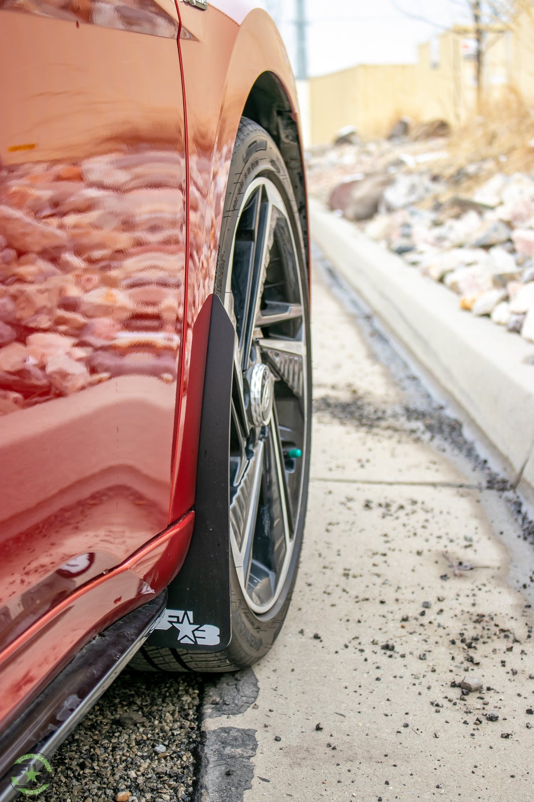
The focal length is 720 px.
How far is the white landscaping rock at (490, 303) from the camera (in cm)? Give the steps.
Edge pixels: (501, 289), (477, 315)
Actual span ≈ 21.1 cm
Apparent span = √((501 - 477)² + (315 - 289)²) = 35 px
Distance = focal length × actual span / apparent span = 720 × 21.1 / 35 = 434.1 cm
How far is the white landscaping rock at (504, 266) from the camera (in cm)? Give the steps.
Edge pixels: (500, 246), (500, 287)
Actual span ≈ 26.6 cm
Apparent span = 287 - 246 = 41 px
Distance = focal length × actual span / apparent span = 720 × 26.6 / 41 = 467.1 cm
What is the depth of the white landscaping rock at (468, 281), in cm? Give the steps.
Edge pixels: (444, 283), (492, 272)
Actual span ≈ 32.3 cm
Apparent span = √((492 - 444)² + (283 - 272)²) = 49 px
Distance = focal length × actual span / apparent span = 720 × 32.3 / 49 = 474.6 cm
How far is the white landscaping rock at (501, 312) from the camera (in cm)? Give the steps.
Edge pixels: (503, 301), (503, 325)
Actual span ≈ 13.5 cm
Apparent span = 325 - 301 = 24 px
Distance = focal length × actual span / apparent span = 720 × 13.5 / 24 = 405.0 cm
